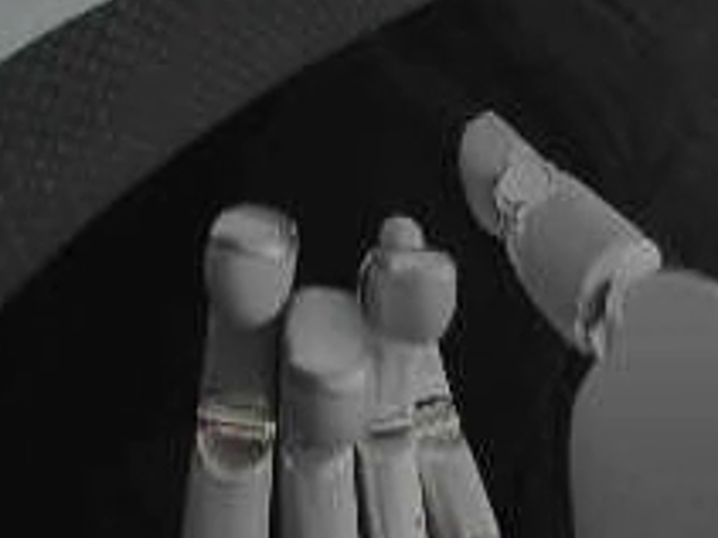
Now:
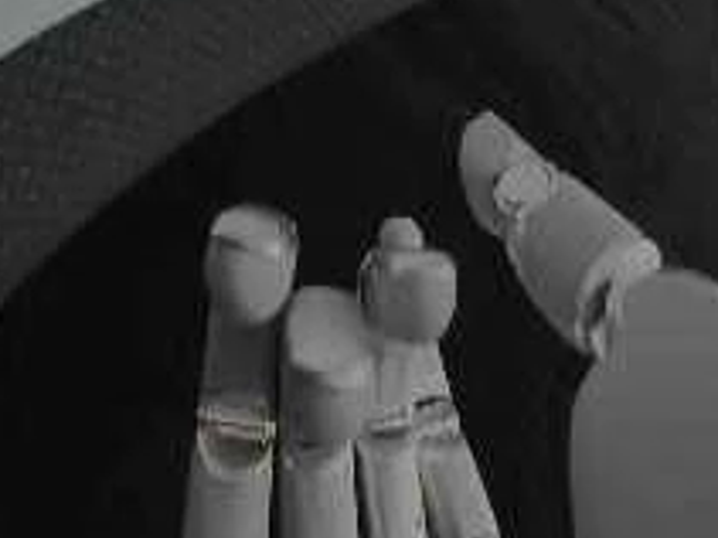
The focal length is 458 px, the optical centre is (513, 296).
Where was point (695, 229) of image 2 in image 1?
[697, 229]
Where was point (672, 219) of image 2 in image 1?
[673, 219]
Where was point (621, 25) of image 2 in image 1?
[626, 25]
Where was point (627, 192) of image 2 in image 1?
[631, 192]
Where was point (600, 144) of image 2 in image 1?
[605, 144]
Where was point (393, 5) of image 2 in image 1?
[401, 4]
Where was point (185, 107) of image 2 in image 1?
[195, 104]
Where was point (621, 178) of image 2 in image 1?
[625, 179]
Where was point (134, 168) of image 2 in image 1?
[144, 164]
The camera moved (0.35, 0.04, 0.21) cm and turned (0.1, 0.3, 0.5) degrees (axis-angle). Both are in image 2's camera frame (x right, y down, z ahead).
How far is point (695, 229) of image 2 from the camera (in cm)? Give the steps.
Same point in image 1: (697, 229)
Lens distortion: too large to triangulate
Depth ~ 129.4 cm
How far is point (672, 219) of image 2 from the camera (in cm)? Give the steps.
Same point in image 1: (673, 219)
Lens distortion: too large to triangulate
Depth ~ 125.6 cm
